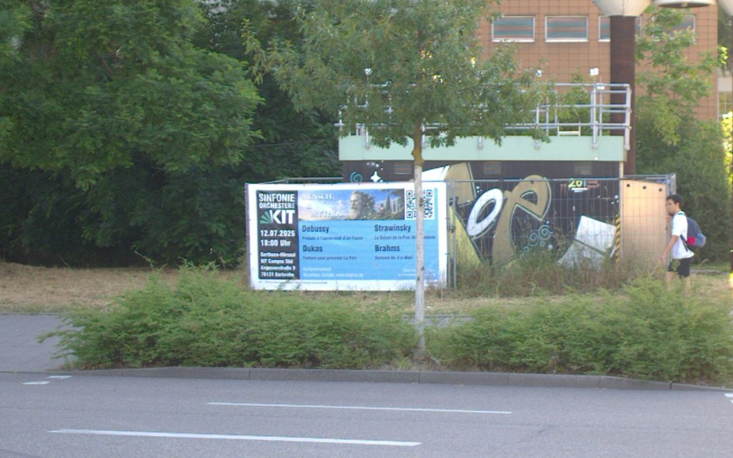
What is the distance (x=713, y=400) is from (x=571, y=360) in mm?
2297

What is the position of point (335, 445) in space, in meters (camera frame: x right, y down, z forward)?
(-0.24, 1.65, 14.97)

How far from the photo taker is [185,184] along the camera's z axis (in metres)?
39.9

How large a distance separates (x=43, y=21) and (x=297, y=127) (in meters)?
8.75

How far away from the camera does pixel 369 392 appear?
65.8 ft

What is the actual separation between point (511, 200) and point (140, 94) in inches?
268

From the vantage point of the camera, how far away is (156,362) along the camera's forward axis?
22917mm

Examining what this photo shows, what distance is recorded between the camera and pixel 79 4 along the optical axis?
33.8m

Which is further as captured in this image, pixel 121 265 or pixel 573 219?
pixel 121 265

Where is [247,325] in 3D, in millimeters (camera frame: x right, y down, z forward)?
(-1372, 1102, 22550)

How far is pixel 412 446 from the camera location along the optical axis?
1484cm

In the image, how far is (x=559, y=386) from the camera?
820 inches

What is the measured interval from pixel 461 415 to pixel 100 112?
17.4m

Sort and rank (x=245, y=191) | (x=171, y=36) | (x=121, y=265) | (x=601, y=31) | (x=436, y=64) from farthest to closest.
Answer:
(x=601, y=31), (x=121, y=265), (x=245, y=191), (x=171, y=36), (x=436, y=64)

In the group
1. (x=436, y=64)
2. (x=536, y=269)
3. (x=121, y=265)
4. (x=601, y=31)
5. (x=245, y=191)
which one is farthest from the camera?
(x=601, y=31)

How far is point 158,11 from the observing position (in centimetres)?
3367

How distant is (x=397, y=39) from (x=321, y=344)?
3.55 m

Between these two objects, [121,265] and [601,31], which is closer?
[121,265]

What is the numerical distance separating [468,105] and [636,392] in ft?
12.0

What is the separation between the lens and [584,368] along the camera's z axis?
21.5 metres

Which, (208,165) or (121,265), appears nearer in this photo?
(208,165)

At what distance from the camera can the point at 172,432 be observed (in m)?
16.0

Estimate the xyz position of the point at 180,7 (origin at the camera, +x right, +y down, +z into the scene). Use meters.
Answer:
(-3.21, -3.81, 34.00)
